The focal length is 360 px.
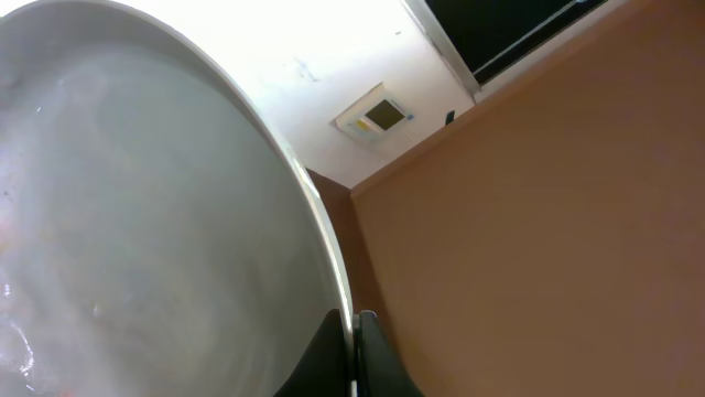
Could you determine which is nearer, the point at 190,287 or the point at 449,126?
the point at 190,287

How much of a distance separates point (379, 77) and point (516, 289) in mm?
469

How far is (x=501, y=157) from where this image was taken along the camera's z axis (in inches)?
29.64

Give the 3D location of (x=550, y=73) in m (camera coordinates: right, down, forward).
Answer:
(0.421, -0.259, 0.743)

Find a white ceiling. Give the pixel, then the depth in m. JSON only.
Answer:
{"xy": [329, 66], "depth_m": 0.611}

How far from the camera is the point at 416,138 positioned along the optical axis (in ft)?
2.771

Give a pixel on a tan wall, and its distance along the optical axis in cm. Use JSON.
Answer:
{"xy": [551, 221], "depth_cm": 66.6}

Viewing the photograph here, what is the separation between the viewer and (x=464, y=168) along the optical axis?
31.30 inches

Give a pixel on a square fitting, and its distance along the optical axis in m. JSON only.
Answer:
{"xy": [378, 114], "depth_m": 0.726}

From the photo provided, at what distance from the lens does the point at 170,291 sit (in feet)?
0.415

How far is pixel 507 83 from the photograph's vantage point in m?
0.793

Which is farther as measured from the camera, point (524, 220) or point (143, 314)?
point (524, 220)

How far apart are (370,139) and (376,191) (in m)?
0.170

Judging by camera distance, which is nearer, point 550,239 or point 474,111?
point 550,239

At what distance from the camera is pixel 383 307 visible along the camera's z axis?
2.611 ft

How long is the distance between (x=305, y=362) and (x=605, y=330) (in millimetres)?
689

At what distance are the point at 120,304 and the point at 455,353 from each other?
0.678 meters

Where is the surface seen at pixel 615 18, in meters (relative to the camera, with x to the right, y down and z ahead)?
(0.526, -0.354, 0.700)

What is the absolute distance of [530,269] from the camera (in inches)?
26.07

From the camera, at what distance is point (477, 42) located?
0.758 m
